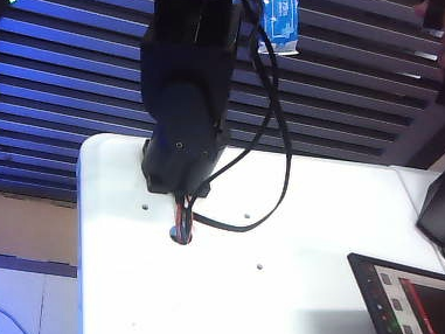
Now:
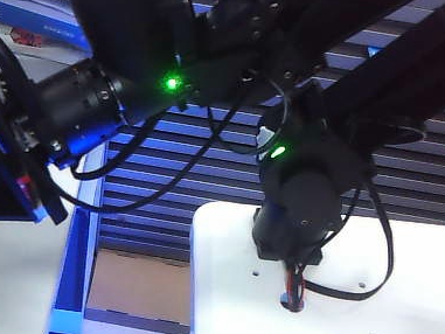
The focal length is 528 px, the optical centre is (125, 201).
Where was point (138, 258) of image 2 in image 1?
[26, 200]
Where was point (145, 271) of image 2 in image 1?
[33, 213]
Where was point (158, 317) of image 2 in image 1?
[47, 259]
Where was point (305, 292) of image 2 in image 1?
[194, 224]
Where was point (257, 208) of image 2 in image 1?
[146, 140]
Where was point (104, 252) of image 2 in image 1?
out of view
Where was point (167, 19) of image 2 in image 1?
moved
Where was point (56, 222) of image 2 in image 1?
moved
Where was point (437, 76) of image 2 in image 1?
moved
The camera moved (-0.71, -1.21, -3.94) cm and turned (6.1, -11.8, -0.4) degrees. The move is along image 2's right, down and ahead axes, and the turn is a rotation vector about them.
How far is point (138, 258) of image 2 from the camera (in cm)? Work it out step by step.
In image 1: (26, 200)
Lens distortion: small
With the camera's turn undone = (26, 200) rotated by (-6.1, 11.8, 0.4) degrees = (136, 256)
Parallax in x = 136 - 138 = -2 px, too small to triangulate
Depth ≈ 139.1 cm
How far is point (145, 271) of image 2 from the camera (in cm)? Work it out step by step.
In image 1: (33, 213)
Lens distortion: small
With the camera's turn undone = (33, 213) rotated by (-6.1, 11.8, 0.4) degrees = (142, 269)
Parallax in x = 142 - 145 = -3 px, too small to triangulate
Depth ≈ 136.8 cm
